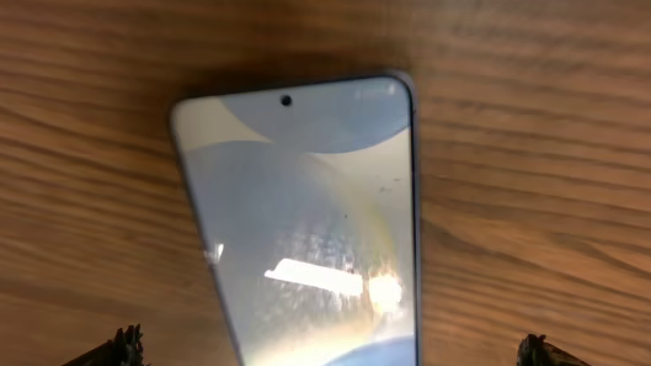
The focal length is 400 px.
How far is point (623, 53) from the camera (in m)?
0.12
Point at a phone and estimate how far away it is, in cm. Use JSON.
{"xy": [297, 154], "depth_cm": 12.1}
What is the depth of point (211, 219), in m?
0.13
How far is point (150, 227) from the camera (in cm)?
14.6
